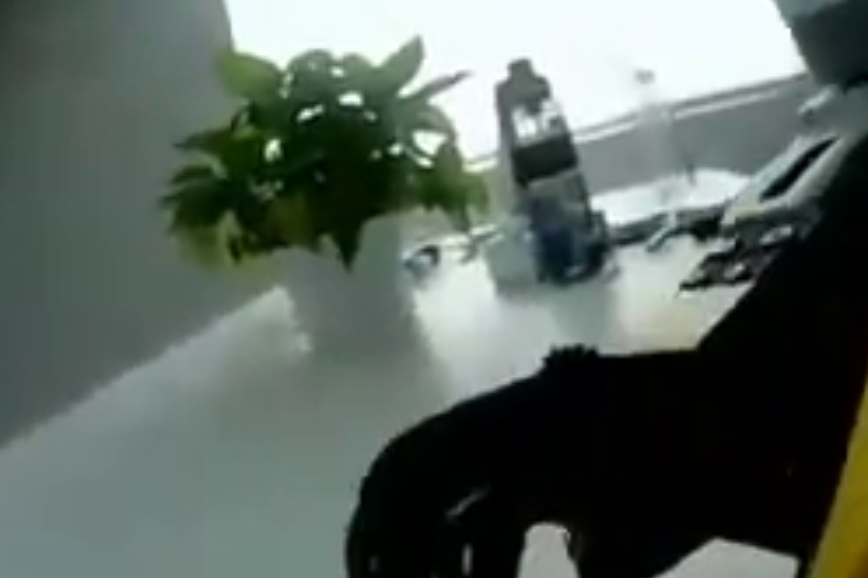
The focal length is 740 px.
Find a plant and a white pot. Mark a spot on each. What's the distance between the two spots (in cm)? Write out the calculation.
Plant: pixel (327, 148), depth ~ 74.1 cm
White pot: pixel (351, 310), depth ~ 77.7 cm
Offset in the image plane ~ 16.9 cm
Depth offset = 77.7 - 74.1 = 3.6 cm
Total distance = sqrt(offset in the image plane**2 + depth offset**2) = sqrt(16.9**2 + 3.6**2) = 17.3 cm
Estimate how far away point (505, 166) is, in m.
0.76
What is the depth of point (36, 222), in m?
2.28
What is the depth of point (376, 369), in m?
0.68
